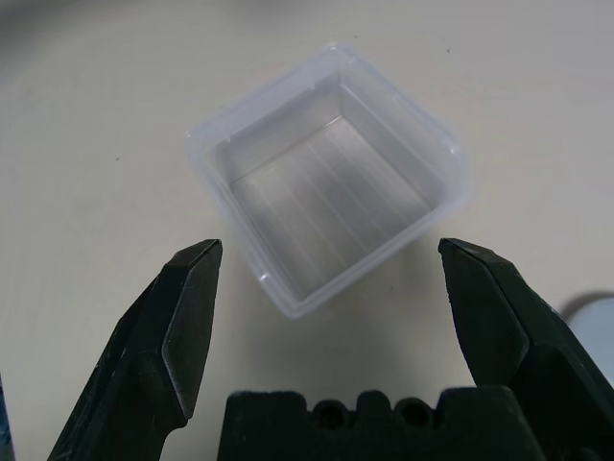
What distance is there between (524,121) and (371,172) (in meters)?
0.077

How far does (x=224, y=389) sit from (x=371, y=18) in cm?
22.0

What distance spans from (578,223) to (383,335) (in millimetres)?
95

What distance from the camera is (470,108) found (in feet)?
0.625

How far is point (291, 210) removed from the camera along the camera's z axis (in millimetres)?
185

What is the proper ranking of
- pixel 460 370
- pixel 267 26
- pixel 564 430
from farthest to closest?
pixel 267 26
pixel 460 370
pixel 564 430

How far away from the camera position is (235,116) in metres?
0.179

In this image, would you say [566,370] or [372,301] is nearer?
[566,370]

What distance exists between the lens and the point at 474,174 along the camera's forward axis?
0.574ft

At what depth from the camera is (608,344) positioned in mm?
134

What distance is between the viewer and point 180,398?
7.8 centimetres

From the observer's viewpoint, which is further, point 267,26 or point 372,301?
point 267,26

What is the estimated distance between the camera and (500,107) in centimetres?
18.7

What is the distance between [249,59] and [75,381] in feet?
0.641

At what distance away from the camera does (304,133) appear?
0.200 meters

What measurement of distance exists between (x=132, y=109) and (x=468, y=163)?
19.4 cm

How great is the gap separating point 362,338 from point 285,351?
0.107 feet

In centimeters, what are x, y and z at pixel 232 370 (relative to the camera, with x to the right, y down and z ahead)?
(-2.9, 5.9, 15.9)

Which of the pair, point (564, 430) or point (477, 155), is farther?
point (477, 155)

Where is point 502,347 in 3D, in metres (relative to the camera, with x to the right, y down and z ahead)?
(0.046, 0.027, 0.085)

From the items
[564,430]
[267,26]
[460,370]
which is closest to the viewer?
[564,430]

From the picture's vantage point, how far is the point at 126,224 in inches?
7.62

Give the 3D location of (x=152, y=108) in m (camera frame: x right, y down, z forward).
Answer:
(-0.090, -0.074, 0.228)
